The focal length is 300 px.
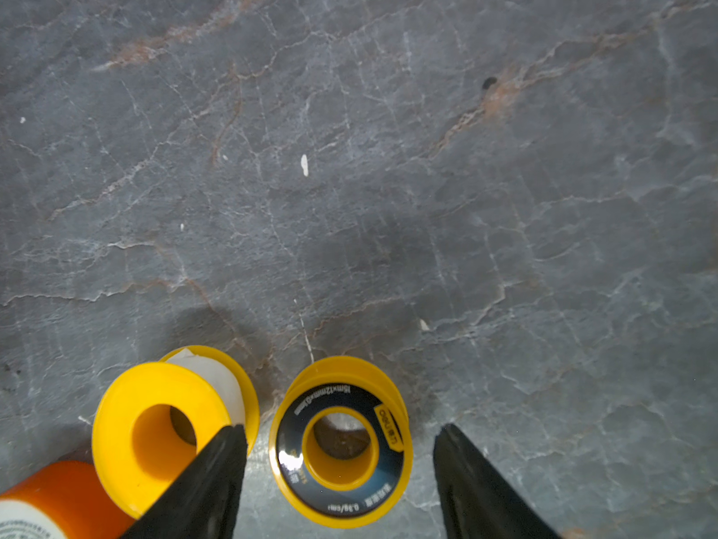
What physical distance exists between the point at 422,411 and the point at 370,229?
2.96 inches

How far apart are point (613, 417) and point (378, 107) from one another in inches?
5.93

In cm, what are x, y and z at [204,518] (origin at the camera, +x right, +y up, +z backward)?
(-3.6, -5.4, -6.8)

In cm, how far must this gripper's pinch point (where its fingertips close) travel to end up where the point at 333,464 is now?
3.9

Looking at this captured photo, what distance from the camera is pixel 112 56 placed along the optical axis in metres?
0.13

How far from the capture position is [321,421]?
0.430 ft

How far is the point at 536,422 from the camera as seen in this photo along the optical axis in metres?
0.13

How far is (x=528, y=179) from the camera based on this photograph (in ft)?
0.42

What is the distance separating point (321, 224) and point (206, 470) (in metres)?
0.09

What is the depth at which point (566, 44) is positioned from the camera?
127 millimetres

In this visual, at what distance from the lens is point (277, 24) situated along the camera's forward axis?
13.1 centimetres

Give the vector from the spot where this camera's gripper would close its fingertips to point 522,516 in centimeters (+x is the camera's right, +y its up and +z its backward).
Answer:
(3.9, 0.4, 3.2)

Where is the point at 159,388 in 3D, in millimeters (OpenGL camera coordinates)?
(-75, -42, -108)

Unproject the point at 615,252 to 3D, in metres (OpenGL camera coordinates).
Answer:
(0.100, 0.006, -0.127)

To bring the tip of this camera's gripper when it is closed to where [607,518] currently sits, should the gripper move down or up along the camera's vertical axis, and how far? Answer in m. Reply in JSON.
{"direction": "down", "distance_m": 0.042}

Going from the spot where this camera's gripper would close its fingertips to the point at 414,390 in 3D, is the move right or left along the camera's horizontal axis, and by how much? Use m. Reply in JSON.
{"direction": "right", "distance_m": 0.029}

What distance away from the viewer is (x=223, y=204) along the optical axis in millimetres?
133

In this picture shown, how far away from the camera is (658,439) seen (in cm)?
12.6

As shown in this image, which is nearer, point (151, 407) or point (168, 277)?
point (151, 407)

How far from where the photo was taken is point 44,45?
0.14 meters

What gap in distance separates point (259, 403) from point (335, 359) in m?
0.04

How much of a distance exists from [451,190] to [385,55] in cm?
6.1

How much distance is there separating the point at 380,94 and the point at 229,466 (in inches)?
5.40
